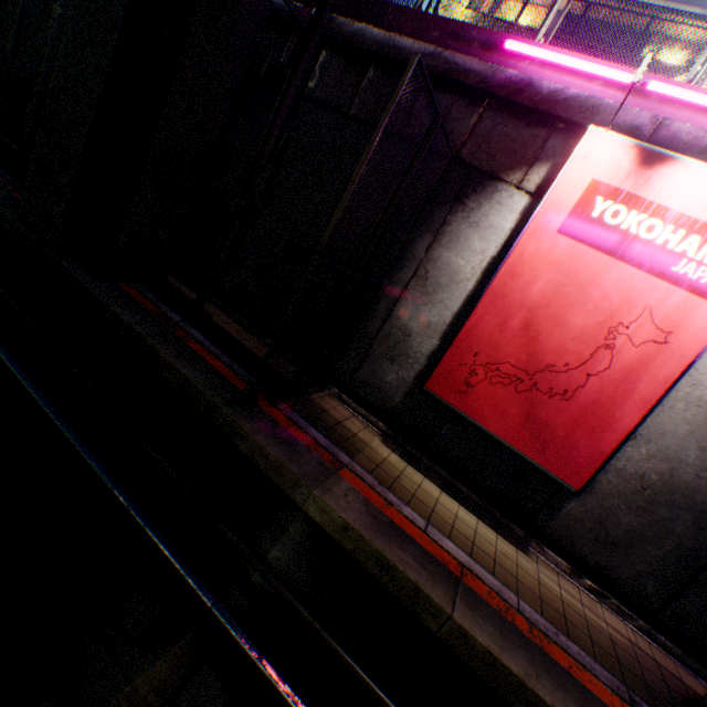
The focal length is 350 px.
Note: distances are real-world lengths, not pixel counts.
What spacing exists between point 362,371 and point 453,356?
2018 millimetres

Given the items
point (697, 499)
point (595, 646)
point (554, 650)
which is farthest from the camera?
point (697, 499)

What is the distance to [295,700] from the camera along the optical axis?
125 inches

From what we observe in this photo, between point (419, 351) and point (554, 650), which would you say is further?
point (419, 351)

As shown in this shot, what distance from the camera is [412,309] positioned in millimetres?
6641

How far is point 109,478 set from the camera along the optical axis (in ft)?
13.6

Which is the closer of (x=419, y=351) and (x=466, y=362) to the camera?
(x=466, y=362)

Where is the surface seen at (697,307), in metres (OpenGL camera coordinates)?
(4.32, 0.58, -4.44)

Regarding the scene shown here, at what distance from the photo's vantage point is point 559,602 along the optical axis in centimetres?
491

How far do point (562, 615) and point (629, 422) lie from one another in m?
2.72

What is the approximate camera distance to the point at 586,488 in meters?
5.60

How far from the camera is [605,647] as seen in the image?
180 inches

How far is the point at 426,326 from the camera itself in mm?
6539

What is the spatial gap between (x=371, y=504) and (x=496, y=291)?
3.61m

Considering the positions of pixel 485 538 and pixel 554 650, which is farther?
pixel 485 538

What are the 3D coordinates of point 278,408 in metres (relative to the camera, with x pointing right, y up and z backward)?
(-1.21, -0.88, -5.72)

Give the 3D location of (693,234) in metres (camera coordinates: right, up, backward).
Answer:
(4.25, 1.49, -4.43)

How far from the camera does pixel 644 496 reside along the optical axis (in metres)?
5.29

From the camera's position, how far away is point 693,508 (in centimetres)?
507

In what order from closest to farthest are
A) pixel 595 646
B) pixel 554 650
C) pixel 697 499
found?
pixel 554 650, pixel 595 646, pixel 697 499

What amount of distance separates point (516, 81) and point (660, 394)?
513cm

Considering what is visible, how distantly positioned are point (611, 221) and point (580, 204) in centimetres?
45

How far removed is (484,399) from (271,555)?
3.75 metres
